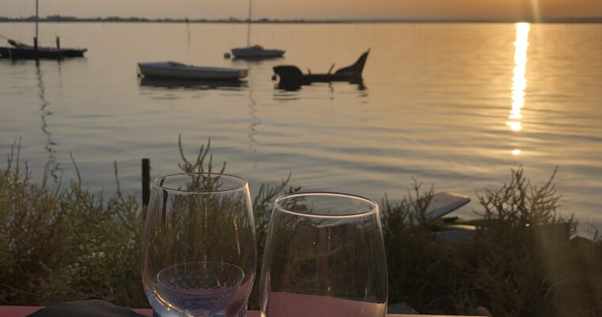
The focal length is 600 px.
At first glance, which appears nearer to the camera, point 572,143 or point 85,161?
point 85,161

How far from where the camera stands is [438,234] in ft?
20.4

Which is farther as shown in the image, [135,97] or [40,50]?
[40,50]

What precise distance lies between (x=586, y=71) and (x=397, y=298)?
5047cm

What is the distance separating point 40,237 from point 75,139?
16.4 metres

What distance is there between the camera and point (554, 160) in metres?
16.5

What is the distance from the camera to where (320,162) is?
15.9 metres

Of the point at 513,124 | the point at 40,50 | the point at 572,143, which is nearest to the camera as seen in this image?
the point at 572,143

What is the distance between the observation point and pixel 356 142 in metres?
19.1

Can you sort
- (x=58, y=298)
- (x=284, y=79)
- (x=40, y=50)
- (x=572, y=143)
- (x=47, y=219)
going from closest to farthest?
(x=58, y=298) < (x=47, y=219) < (x=572, y=143) < (x=284, y=79) < (x=40, y=50)

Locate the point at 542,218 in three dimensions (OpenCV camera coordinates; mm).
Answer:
(1852, 458, 4629)

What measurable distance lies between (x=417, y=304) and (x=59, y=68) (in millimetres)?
50282

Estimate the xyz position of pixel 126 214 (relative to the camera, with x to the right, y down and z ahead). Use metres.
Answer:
(-1.18, 0.38, 4.07)

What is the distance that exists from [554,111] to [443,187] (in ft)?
54.9

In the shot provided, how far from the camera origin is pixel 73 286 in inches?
158

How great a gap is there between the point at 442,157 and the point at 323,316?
1644cm

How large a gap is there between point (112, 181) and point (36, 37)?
4256cm

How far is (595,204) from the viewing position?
12.1 meters

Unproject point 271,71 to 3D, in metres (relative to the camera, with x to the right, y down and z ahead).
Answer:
(-2.54, -7.41, 51.62)

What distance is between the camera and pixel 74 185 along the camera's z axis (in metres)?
4.25

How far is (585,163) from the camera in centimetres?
1620

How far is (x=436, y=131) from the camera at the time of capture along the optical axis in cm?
2139

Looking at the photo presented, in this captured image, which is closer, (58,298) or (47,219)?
(58,298)
